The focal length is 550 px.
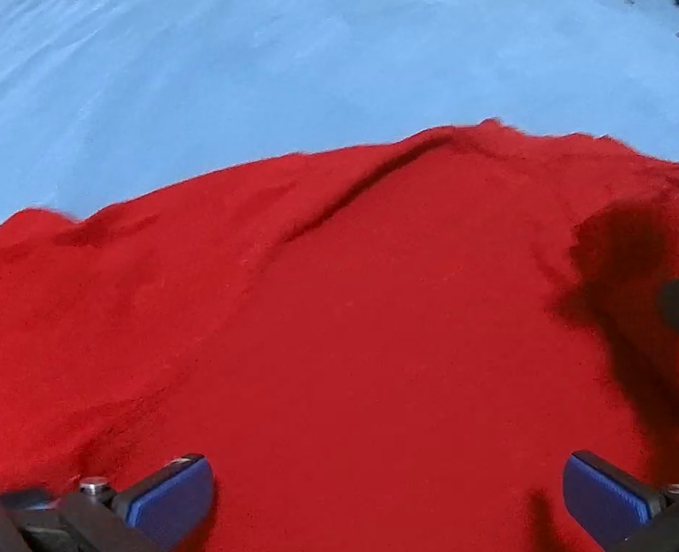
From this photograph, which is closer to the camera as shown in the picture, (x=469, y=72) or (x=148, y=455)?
(x=148, y=455)

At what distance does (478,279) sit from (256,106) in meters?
0.187

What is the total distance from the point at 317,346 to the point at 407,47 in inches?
12.26

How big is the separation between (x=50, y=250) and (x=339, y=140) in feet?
0.540

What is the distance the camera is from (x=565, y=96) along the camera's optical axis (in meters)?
0.381

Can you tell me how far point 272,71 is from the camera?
1.197 feet

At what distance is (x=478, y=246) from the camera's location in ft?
0.773

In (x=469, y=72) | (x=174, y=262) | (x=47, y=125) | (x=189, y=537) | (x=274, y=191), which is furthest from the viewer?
(x=469, y=72)

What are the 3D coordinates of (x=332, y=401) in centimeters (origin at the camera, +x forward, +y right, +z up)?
(17.8, -0.2, -4.2)

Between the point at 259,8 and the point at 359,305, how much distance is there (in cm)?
38.2

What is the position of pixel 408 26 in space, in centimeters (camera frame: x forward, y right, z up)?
(45.3, 5.8, 22.7)

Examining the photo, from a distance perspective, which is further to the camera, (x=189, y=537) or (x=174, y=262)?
(x=174, y=262)

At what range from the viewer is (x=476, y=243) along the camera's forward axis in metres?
0.237

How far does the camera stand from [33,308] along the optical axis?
20.0 cm

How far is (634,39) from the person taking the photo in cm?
53.9

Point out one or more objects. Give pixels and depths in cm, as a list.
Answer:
- red garment [365,324]: 20.1 cm
- blue bed sheet [262,47]: 39.6 cm

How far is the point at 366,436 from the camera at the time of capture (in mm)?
170

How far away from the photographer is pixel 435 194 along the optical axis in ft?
0.850
